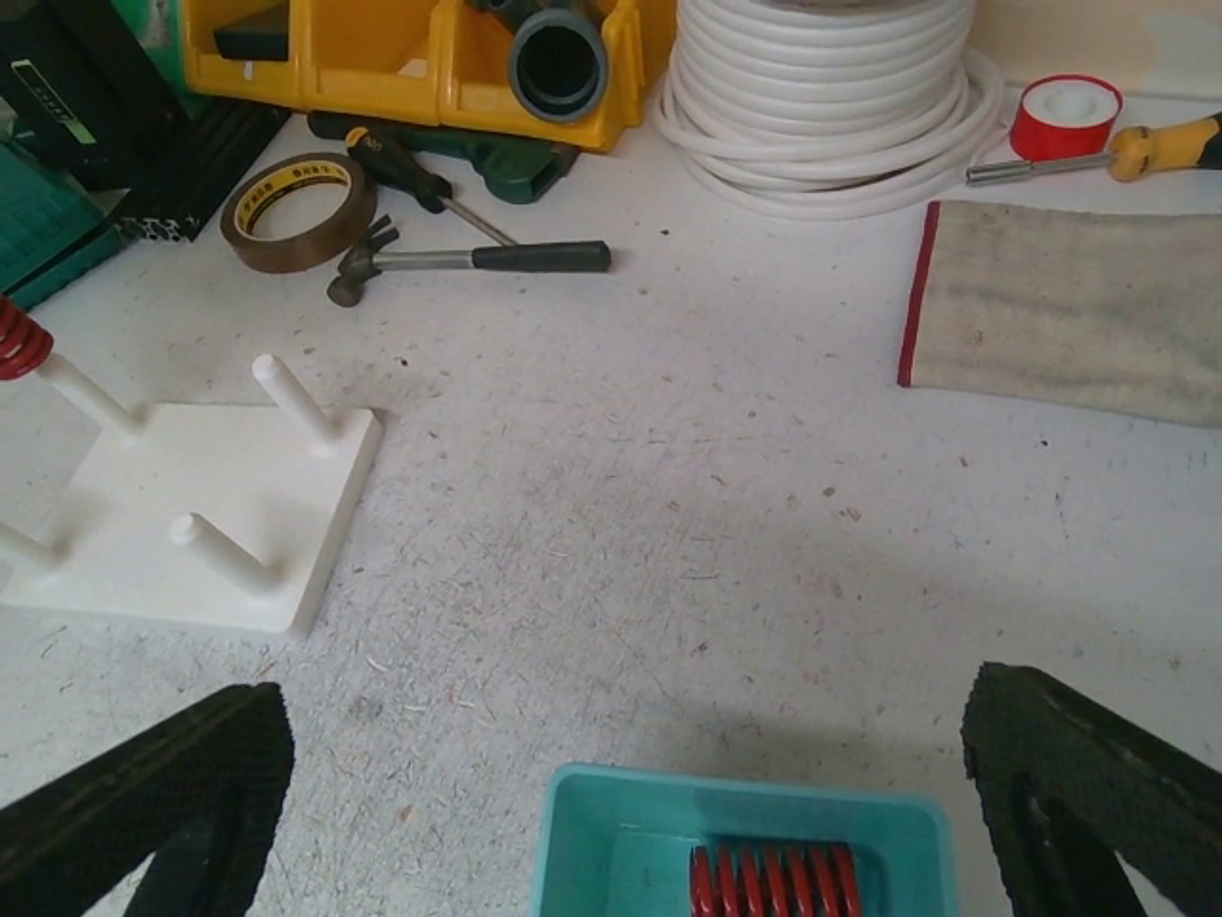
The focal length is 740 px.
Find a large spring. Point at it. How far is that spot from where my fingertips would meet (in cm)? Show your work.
Where the fingertips would meet: pixel (612, 711), depth ≈ 9.6 cm
Large spring: pixel (795, 879), depth ≈ 22.4 cm
Forward = object depth - fingertip depth = 22.4 - 9.6 = 12.8 cm
Right of the fingertips ≈ 5.7 cm
Down from the fingertips ≈ 9.6 cm
Total distance = sqrt(forward^2 + right^2 + down^2) = sqrt(12.8^2 + 5.7^2 + 9.6^2) = 17.0 cm
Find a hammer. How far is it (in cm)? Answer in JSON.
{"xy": [367, 258], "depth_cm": 44.4}
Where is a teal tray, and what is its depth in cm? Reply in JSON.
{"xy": [621, 830], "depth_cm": 26.0}
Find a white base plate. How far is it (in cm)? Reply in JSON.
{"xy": [235, 467], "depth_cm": 38.3}
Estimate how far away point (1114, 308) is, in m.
0.331
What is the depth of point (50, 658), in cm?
34.0
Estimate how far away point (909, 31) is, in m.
0.354
